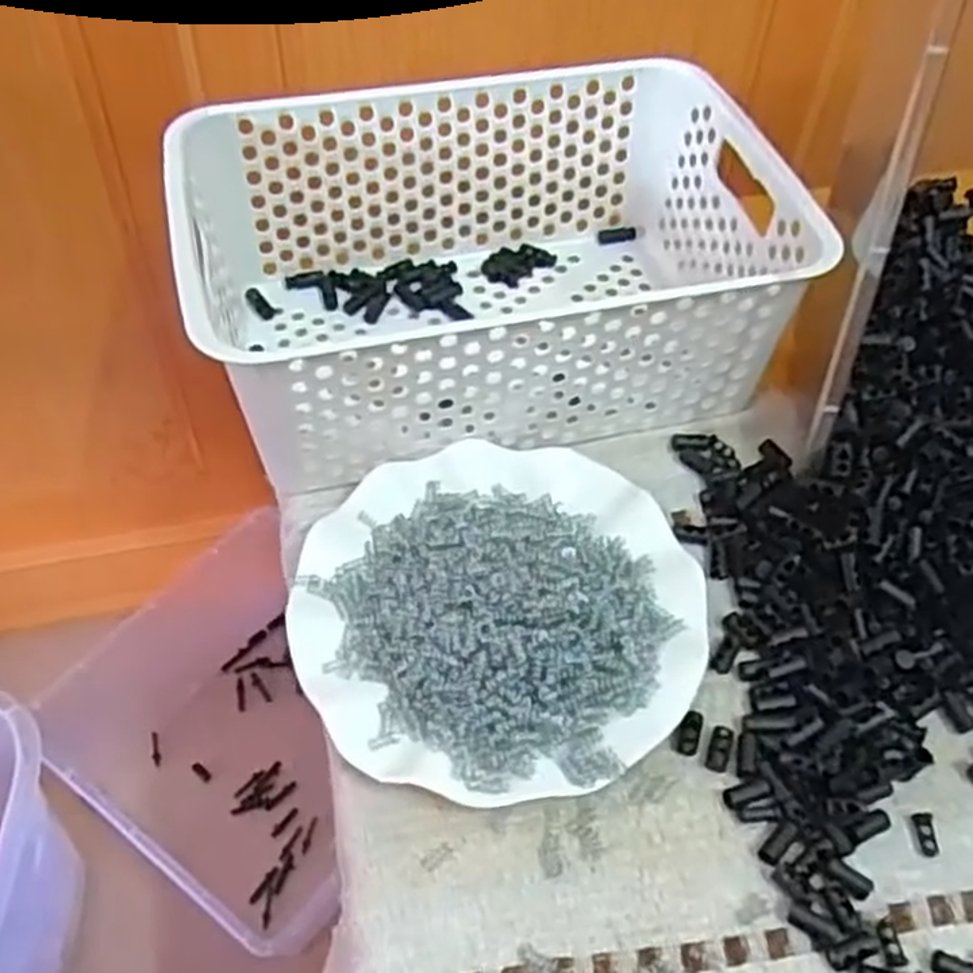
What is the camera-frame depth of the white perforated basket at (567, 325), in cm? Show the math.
Opposite edges: (183, 325), (828, 218)
Actual span across the view ≈ 35.3 cm
Apparent span = √((828 − 183)² + (325 − 218)²) = 654 px
Focal length ≈ 990 px
Distance = focal length × actual span / apparent span = 990 × 35.3 / 654 = 53.4 cm
